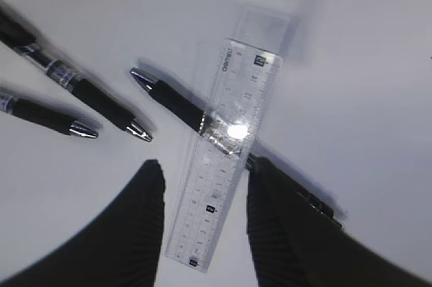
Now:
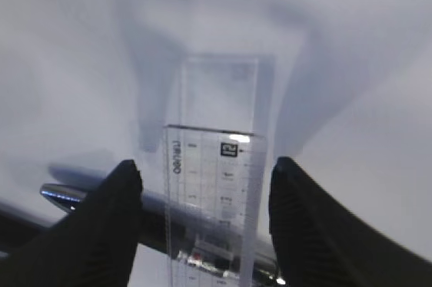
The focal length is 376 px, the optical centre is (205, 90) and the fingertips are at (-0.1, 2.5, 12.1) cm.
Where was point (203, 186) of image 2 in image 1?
[237, 82]
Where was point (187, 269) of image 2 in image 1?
[208, 144]
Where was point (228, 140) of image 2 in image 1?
[261, 54]
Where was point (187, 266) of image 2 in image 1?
[208, 142]
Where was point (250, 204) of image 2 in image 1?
[261, 101]
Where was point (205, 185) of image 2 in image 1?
[238, 82]
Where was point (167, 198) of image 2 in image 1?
[212, 88]
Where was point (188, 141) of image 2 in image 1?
[237, 50]
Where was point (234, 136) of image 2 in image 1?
[265, 53]
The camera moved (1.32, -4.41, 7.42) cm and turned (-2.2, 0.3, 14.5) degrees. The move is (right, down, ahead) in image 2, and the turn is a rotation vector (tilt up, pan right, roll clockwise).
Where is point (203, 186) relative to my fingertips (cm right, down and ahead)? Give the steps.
Match in image 1: (237, 82)
Lens distortion: small
Without the rotation = (237, 82) rotated by (2.2, -0.3, -14.5) degrees = (230, 60)
Parallax in y = 60 - 186 = -126 px
Pixels from centre = 60 - 90 = -30 px
Depth = (focal length × move down - pixels from centre × move ahead) / parallax = (376 × (-4.41) - (-30) × 7.42) / (-126) = (-1658.16 - (-222.6)) / (-126) = -1435.56 / (-126) = 11.4 cm
Right of the camera = (x - centre x) × depth / focal length = (203 - 205) × 11.4 / 376 = -0.1 cm
Down from the camera = (y - centre y) × depth / focal length = (186 - 90) × 11.4 / 376 = 2.9 cm
Offset = (right, down, depth) - fingertips = (-0.1, 2.9, 11.4) - (-0.1, 2.5, 12.1) = (0.0, 0.4, -0.7) cm
Is that point where the fingertips would close? yes
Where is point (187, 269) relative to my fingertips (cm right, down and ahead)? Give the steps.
Match in image 1: (208, 144)
Lens distortion: small
Without the rotation = (208, 144) rotated by (2.2, -0.3, -14.5) degrees = (218, 127)
Parallax in y = 127 - 269 = -142 px
Pixels from centre = 127 - 90 = 37 px
Depth = (focal length × move down - pixels from centre × move ahead) / parallax = (376 × (-4.41) - 37 × 7.42) / (-142) = (-1658.16 - 274.54) / (-142) = -1932.7 / (-142) = 13.6 cm
Right of the camera = (x - centre x) × depth / focal length = (187 - 205) × 13.6 / 376 = -0.7 cm
Down from the camera = (y - centre y) × depth / focal length = (269 - 90) × 13.6 / 376 = 6.5 cm
Offset = (right, down, depth) - fingertips = (-0.7, 6.5, 13.6) - (-0.1, 2.5, 12.1) = (-0.6, 4.0, 1.5) cm
Is that point where the fingertips would close? no
